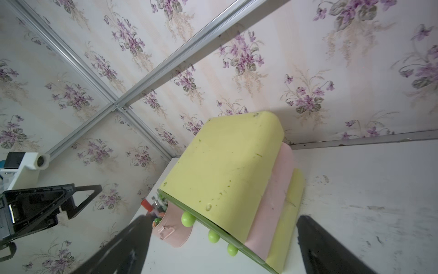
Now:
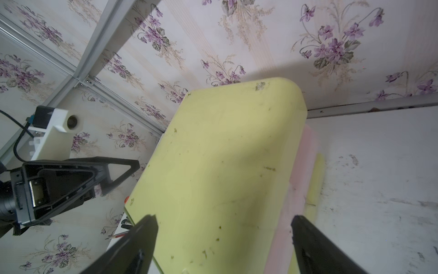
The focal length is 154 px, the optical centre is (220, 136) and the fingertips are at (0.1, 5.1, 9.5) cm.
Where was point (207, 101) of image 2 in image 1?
[222, 124]
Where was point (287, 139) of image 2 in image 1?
[269, 143]
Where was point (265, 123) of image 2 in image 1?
[257, 133]
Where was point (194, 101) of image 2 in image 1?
[213, 124]
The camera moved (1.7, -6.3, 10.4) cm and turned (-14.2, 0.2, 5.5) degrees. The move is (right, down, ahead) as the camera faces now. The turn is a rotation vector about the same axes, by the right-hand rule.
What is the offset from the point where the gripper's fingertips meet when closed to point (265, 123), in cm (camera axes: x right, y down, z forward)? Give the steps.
In image 1: (257, 133)
Lens distortion: small
With the camera's turn undone = (257, 133) rotated by (14.2, -0.2, -5.5) degrees = (256, 90)
Parallax in y = 90 - 123 = -33 px
Pixels from centre = 90 - 136 = -46 px
Depth = (focal length * move down - pixels from centre * move ahead) / parallax = (154 * (-6.3) - (-46) * 10.4) / (-33) = (-970.2 - (-478.4)) / (-33) = -491.8 / (-33) = 14.9 cm
Right of the camera ≈ 4.4 cm
Down from the camera ≈ -1.1 cm
From the fingertips = (right, down, depth) - fingertips = (4.4, -1.1, 14.9) - (0.1, 5.1, 9.5) = (4.3, -6.2, 5.4) cm
Between the fingers? no
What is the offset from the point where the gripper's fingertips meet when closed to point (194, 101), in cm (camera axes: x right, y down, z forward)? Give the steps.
In image 1: (213, 124)
Lens distortion: small, but non-square pixels can throw off triangulation
Depth by eye ≈ 24.1 cm
Right of the camera ≈ -4.0 cm
Down from the camera ≈ -5.0 cm
From the fingertips = (right, down, depth) - fingertips = (-4.0, -5.0, 24.1) - (0.1, 5.1, 9.5) = (-4.1, -10.1, 14.6) cm
Between the fingers? no
